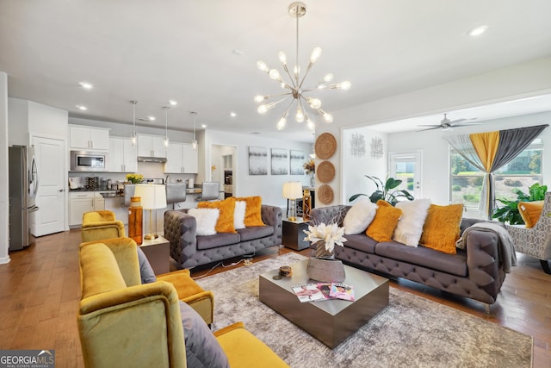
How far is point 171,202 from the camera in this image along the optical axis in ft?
17.3

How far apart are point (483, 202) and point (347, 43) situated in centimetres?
531

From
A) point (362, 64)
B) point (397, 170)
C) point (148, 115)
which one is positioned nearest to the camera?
point (362, 64)

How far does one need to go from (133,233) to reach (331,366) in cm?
229

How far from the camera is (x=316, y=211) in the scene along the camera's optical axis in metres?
3.76

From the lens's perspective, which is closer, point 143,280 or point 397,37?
point 143,280

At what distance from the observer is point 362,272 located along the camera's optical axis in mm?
2441

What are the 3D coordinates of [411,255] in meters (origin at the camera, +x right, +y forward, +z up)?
(1.51, 2.71, -0.79)

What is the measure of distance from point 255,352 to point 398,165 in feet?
22.8

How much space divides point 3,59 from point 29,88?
113 centimetres

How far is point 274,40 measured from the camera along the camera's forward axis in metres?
2.57

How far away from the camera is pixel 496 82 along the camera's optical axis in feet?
11.0

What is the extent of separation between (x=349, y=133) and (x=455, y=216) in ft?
9.55

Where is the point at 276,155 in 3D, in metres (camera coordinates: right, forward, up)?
(0.05, 9.12, 1.06)

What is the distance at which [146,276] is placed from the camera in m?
1.63

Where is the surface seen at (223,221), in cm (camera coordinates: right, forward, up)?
(-76, 356, -55)

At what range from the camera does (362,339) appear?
1901mm

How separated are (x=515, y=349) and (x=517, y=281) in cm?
163

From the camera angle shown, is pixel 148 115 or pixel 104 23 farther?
pixel 148 115

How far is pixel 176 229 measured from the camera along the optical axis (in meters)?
3.17

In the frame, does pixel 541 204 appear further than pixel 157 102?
No

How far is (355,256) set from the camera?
10.7ft

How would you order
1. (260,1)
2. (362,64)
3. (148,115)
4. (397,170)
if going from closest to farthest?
(260,1)
(362,64)
(148,115)
(397,170)
